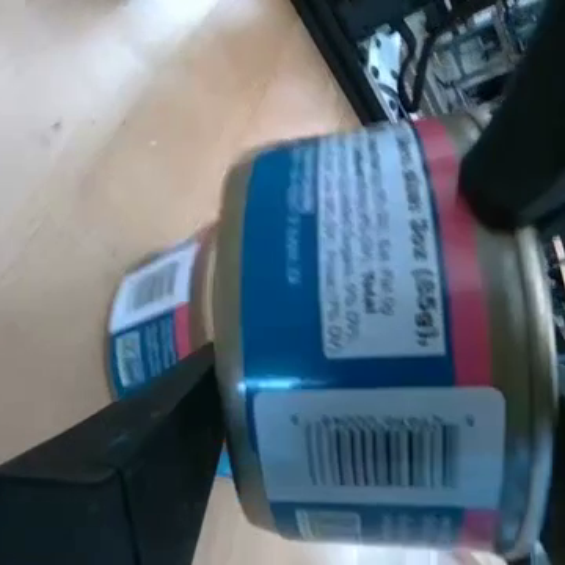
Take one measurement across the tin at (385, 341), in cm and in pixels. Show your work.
True span ≈ 4.8 cm
Edge pixels: (215, 352), (551, 332)
Span in pixels = √((551 - 215)² + (352 - 332)²) = 337 px
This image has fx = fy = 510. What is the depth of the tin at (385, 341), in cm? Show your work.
Distance from the camera = focal length · true span / span in pixels = 510 · 4.8 / 337 = 7.3 cm
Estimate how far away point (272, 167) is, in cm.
8.6
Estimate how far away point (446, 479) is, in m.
0.075
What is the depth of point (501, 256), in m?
0.070
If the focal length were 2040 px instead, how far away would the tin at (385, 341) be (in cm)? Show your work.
Distance from the camera = focal length · true span / span in pixels = 2040 · 4.8 / 337 = 29.1 cm
